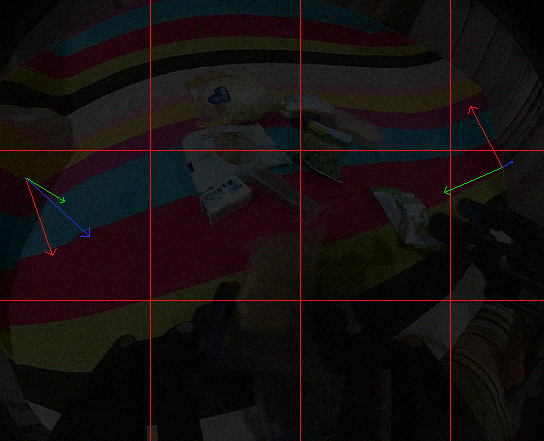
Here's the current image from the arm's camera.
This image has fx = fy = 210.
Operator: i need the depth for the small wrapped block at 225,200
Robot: 139 millimeters
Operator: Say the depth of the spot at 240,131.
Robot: 172 millimeters
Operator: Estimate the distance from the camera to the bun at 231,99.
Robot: 161 millimeters
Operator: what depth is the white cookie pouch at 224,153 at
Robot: 154 millimeters
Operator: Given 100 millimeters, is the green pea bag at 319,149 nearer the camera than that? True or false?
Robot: False
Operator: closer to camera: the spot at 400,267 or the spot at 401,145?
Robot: The spot at 400,267
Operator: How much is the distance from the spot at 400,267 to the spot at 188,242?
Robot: 169 millimeters
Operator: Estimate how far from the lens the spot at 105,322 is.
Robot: 104 millimeters
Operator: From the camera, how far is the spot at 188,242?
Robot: 137 millimeters
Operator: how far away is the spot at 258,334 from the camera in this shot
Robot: 95 millimeters
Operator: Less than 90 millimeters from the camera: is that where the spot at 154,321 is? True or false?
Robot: False
